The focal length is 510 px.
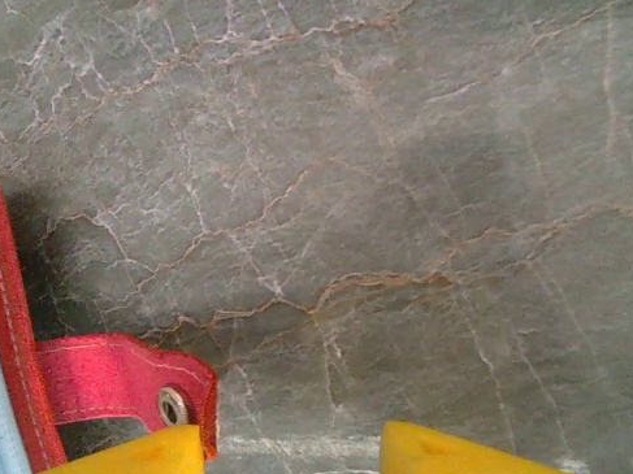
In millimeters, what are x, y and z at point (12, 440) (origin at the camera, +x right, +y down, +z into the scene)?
(-71, 47, 112)

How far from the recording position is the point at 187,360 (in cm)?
10.7

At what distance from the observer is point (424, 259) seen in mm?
108

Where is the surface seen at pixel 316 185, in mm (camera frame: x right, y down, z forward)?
(0, -11, 112)

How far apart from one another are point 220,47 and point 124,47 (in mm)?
25

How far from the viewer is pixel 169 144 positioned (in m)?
0.119

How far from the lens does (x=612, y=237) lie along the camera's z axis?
0.100 m

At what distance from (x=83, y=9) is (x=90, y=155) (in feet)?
0.114

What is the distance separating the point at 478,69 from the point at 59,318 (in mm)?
118

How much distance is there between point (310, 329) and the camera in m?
0.116

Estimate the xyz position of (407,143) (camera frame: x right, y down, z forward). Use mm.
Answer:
(19, -19, 107)

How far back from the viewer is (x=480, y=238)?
0.105 metres

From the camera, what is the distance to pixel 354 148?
109mm

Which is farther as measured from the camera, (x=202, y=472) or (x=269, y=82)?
(x=269, y=82)

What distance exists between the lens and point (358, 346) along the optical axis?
113mm

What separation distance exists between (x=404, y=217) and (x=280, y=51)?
4.5 centimetres

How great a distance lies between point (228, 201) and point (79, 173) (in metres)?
0.041

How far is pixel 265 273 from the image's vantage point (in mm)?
117

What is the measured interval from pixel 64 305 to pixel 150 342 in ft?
0.088

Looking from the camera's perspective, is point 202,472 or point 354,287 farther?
point 354,287
